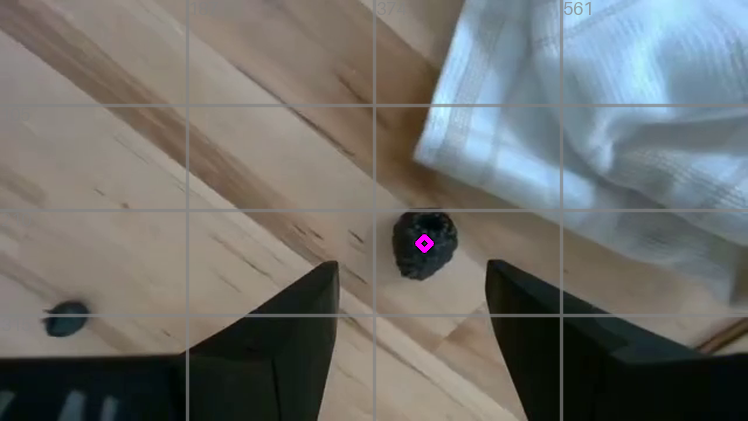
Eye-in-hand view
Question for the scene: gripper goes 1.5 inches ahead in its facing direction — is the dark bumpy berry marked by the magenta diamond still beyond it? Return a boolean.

False

